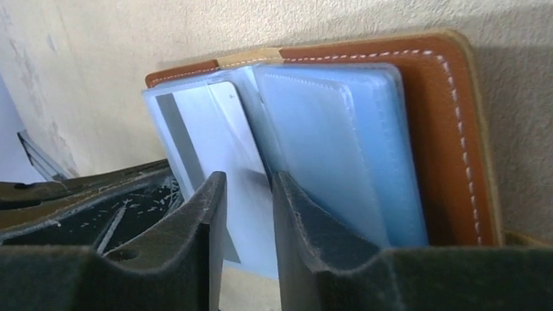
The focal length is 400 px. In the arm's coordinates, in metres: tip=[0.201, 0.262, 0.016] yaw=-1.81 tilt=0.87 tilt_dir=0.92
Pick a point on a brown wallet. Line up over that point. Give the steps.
Brown wallet: pixel (431, 56)
Where the gripper would land: (251, 178)
Gap right in the image: about 0.054 m
Gap up in the image: about 0.065 m
Image right, in the arm's axes = (cos(yaw), sin(yaw)) = (cos(-1.81), sin(-1.81)) = (-0.237, -0.972)
Image up, in the arm's axes = (-sin(yaw), cos(yaw)) = (0.972, -0.237)
Move = gap right * image right + gap up * image up = 0.054 * (-0.237, -0.972) + 0.065 * (0.972, -0.237) = (0.050, -0.068) m
New position = tip + move = (0.201, 0.262) + (0.050, -0.068) = (0.251, 0.194) m
Length of the move = sqrt(0.050^2 + (-0.068)^2) = 0.084 m
Lined up to begin with (within 0.02 m)? 0.084 >= 0.02, so no
